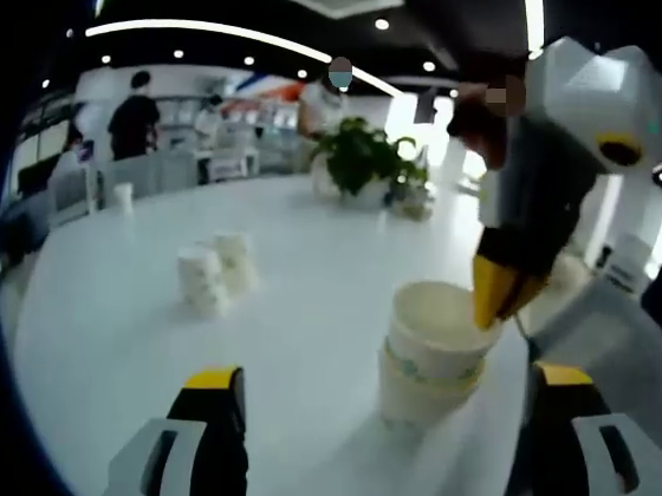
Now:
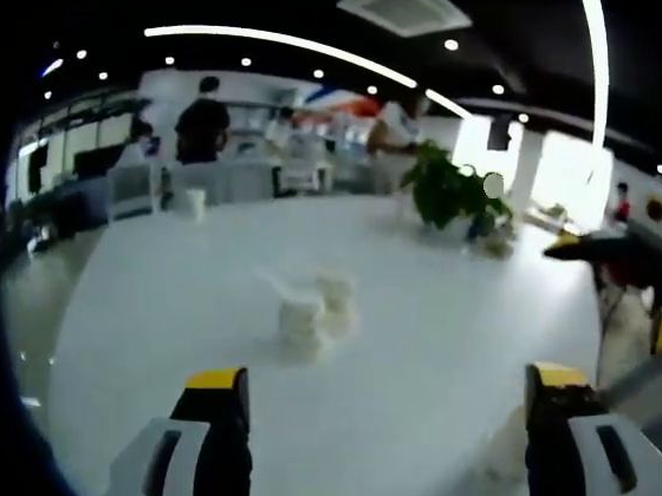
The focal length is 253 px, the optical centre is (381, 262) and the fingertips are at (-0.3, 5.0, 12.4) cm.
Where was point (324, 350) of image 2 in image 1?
[228, 311]
